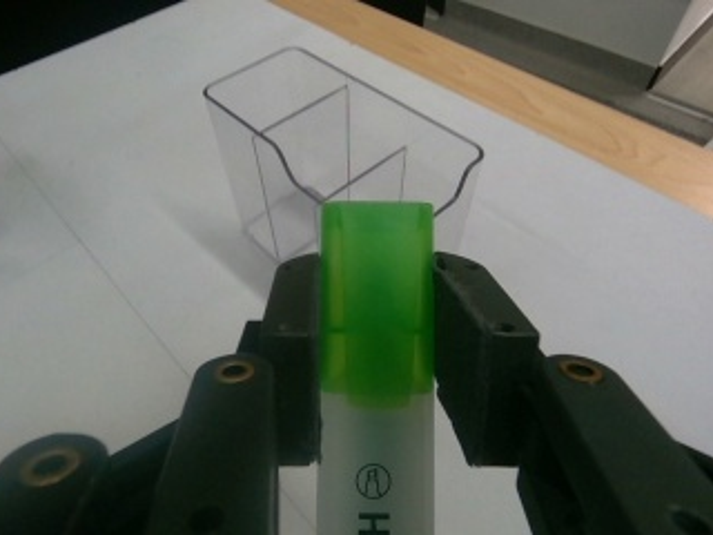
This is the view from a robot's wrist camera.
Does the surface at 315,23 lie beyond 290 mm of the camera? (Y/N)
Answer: Y.
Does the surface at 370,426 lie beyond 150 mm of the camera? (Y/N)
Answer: N.
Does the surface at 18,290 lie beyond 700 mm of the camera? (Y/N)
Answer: N.
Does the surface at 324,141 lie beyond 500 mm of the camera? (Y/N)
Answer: N.
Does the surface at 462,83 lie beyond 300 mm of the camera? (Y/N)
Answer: Y.
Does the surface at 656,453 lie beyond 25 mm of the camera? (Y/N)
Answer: Y.
